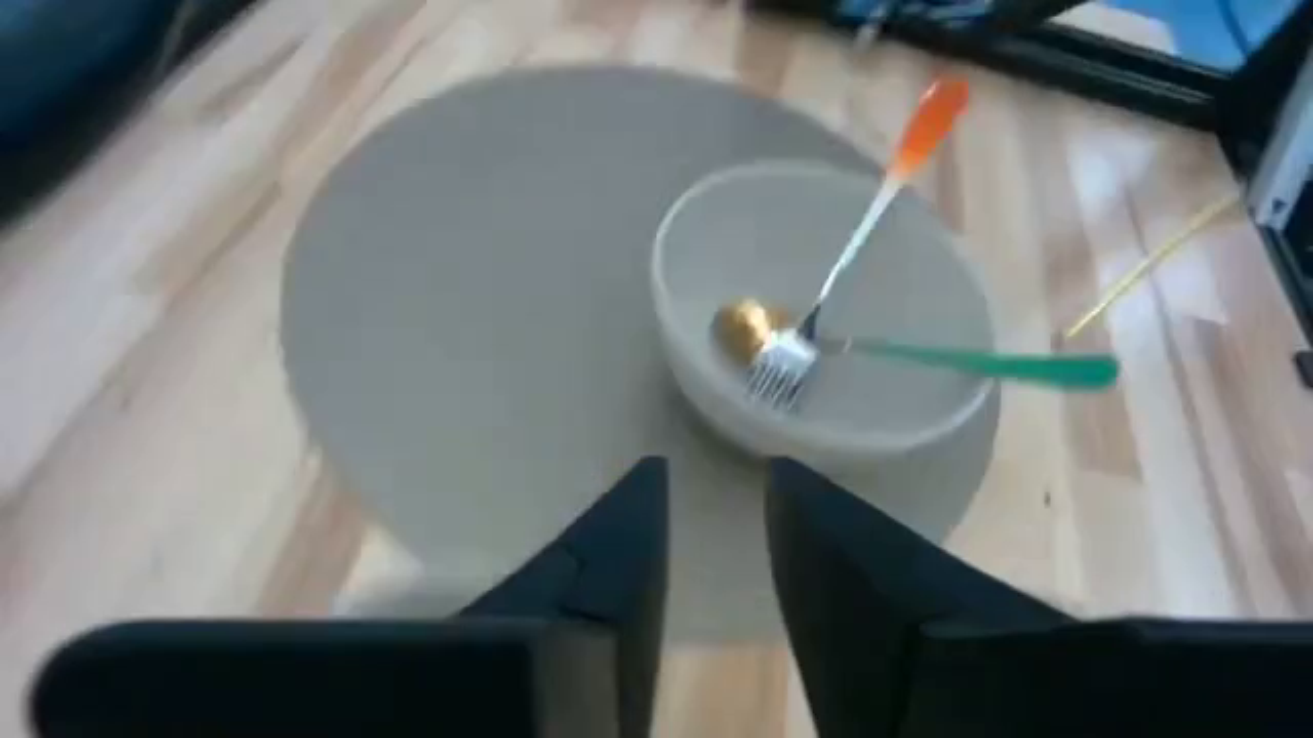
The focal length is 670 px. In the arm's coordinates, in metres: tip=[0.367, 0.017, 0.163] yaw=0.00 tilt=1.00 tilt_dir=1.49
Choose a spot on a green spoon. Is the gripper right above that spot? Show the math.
Green spoon: pixel (985, 365)
Where the gripper would land: (635, 710)
Gap right in the picture: about 0.133 m
Gap up in the picture: about 0.114 m
Picture right, in the arm's axes = (cos(yaw), sin(yaw)) = (cos(0.00), sin(0.00)) = (1.000, 0.000)
Picture up, in the arm's axes = (-sin(yaw), cos(yaw)) = (0.000, 1.000)
Move = gap right * picture right + gap up * picture up = 0.133 * (1.000, 0.000) + 0.114 * (0.000, 1.000) = (0.133, 0.114) m
Target = tip + move = (0.367, 0.017) + (0.133, 0.114) = (0.500, 0.131) m
Length of the move = sqrt(0.133^2 + 0.114^2) = 0.175 m
Lined up (within 0.02 m)? 0.175 >= 0.02, so no
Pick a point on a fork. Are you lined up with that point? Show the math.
Fork: pixel (852, 247)
Where the gripper would land: (635, 710)
Gap right in the picture: about 0.095 m
Gap up in the picture: about 0.192 m
Picture right, in the arm's axes = (cos(yaw), sin(yaw)) = (cos(0.00), sin(0.00)) = (1.000, 0.000)
Picture up, in the arm's axes = (-sin(yaw), cos(yaw)) = (0.000, 1.000)
Move = gap right * picture right + gap up * picture up = 0.095 * (1.000, 0.000) + 0.192 * (0.000, 1.000) = (0.095, 0.192) m
Target = tip + move = (0.367, 0.017) + (0.095, 0.192) = (0.462, 0.209) m
Length of the move = sqrt(0.095^2 + 0.192^2) = 0.214 m
Lined up (within 0.02 m)? 0.214 >= 0.02, so no
